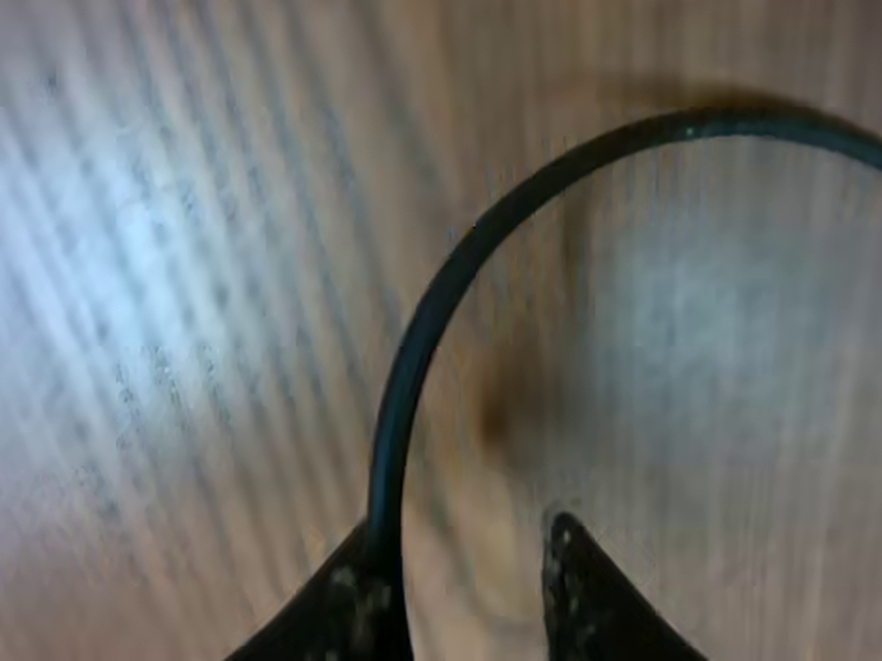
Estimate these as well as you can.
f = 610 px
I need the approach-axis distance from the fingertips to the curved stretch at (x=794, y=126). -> 0.029 m.
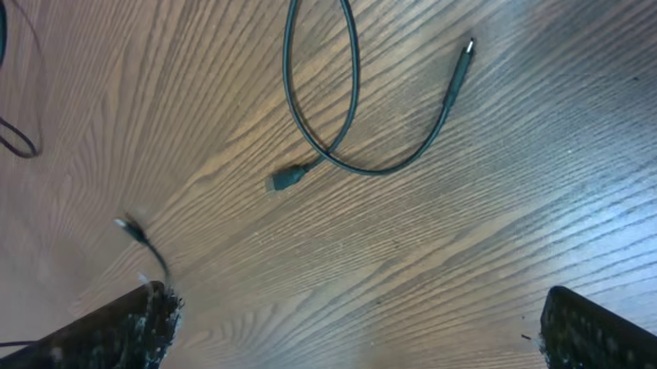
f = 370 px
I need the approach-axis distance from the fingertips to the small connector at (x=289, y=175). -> 0.210 m.
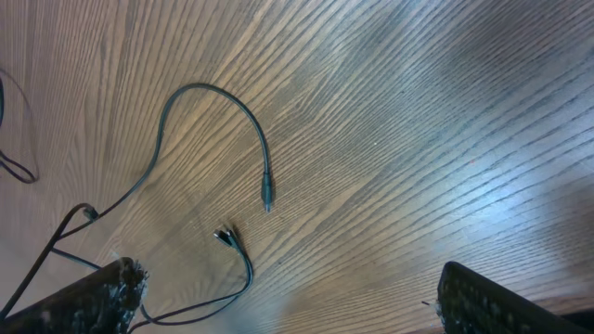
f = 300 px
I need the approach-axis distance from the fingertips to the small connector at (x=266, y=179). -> 0.212 m.
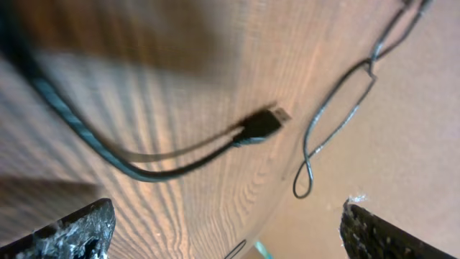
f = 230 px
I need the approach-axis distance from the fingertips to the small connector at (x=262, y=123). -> 0.070 m.
